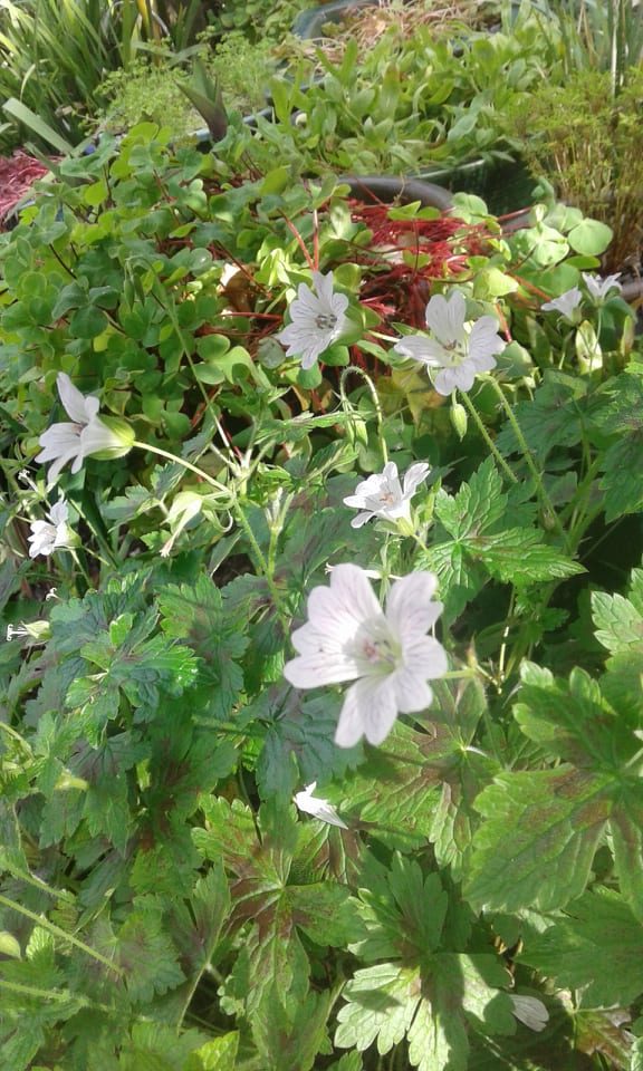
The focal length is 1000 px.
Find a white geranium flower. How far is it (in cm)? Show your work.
Position in the image: (368, 649)
Edges: (364, 571), (366, 739)
Apparent span = √((366 - 364)² + (739 - 571)²) = 168 px
Real span ≈ 3.4 cm
Depth = focal length × real span / apparent span = 1000 × 3.4 / 168 = 20.2 cm
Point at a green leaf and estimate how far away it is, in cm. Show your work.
Position in the image: (271, 897)
Edges: (236, 803), (305, 993)
Apparent span = √((305 - 236)² + (993 - 803)²) = 202 px
Real span ≈ 5.2 cm
Depth = focal length × real span / apparent span = 1000 × 5.2 / 202 = 25.7 cm
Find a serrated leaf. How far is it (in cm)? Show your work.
Position in the image: (537, 838)
Edges: (480, 907), (589, 773)
Apparent span = √((589 - 480)² + (907 - 773)²) = 173 px
Real span ≈ 3.6 cm
Depth = focal length × real span / apparent span = 1000 × 3.6 / 173 = 20.8 cm
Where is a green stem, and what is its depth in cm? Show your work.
Position in the image: (530, 461)
Edges: (492, 376), (566, 548)
Apparent span = √((566 - 492)² + (548 - 376)²) = 187 px
Real span ≈ 5.3 cm
Depth = focal length × real span / apparent span = 1000 × 5.3 / 187 = 28.3 cm
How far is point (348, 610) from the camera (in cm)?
20.5
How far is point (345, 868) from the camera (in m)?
0.266
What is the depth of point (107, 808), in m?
0.261
